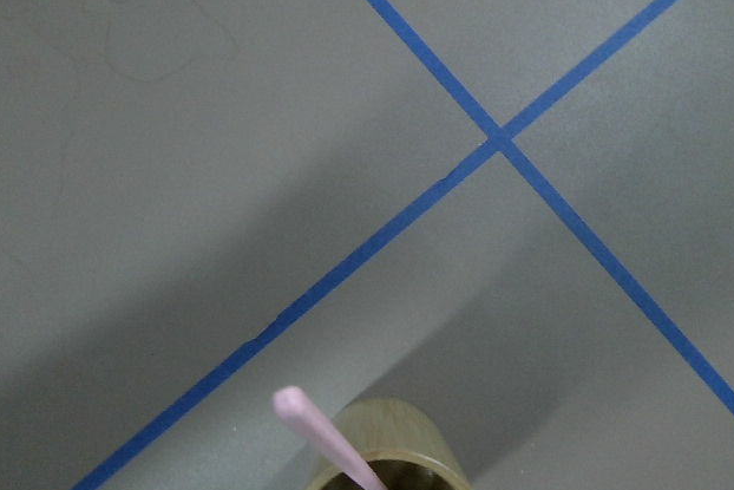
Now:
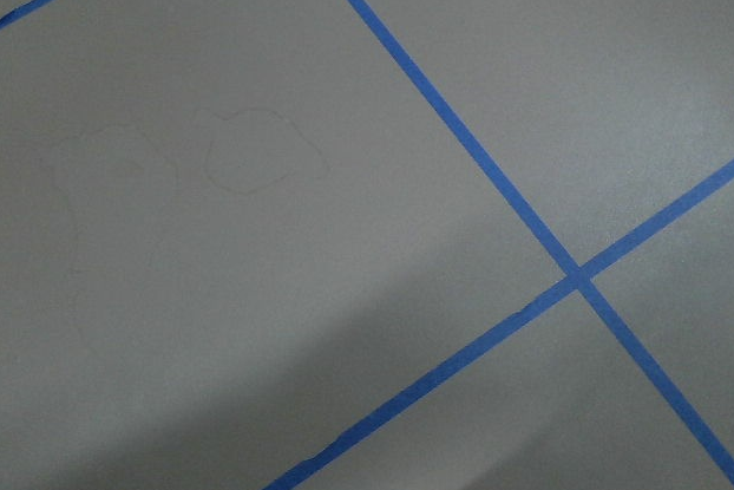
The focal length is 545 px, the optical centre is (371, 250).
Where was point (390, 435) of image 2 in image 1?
[327, 309]
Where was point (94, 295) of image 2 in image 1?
[7, 205]
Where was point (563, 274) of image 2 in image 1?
[485, 136]
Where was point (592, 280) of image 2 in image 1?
[514, 140]
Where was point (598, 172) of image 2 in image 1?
[516, 30]
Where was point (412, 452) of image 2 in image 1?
[350, 322]
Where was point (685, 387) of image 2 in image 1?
[604, 234]
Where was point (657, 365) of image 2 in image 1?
[578, 216]
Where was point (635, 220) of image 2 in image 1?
[553, 75]
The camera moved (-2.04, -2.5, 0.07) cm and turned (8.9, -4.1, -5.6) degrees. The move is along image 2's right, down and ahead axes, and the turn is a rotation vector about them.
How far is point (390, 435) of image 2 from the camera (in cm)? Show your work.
In image 1: (327, 309)
Lens distortion: small
Without the rotation = (327, 309) rotated by (-8.9, 4.1, 5.6) degrees = (356, 394)
Disparity in y = 394 - 435 = -41 px
Pixels from centre = 394 - 250 = 144 px
Depth = (focal length * move down - pixels from centre * move ahead) / disparity = (545 * (-2.5) - 144 * 0.07) / (-41) = (-1362.5 - 10.08) / (-41) = -1372.58 / (-41) = 33.5 cm
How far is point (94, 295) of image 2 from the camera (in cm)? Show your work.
In image 1: (7, 205)
Lens distortion: small
Without the rotation = (7, 205) rotated by (-8.9, 4.1, 5.6) degrees = (64, 258)
Disparity in y = 258 - 295 = -37 px
Pixels from centre = 258 - 250 = 8 px
Depth = (focal length * move down - pixels from centre * move ahead) / disparity = (545 * (-2.5) - 8 * 0.07) / (-37) = (-1362.5 - 0.56) / (-37) = -1363.06 / (-37) = 36.8 cm
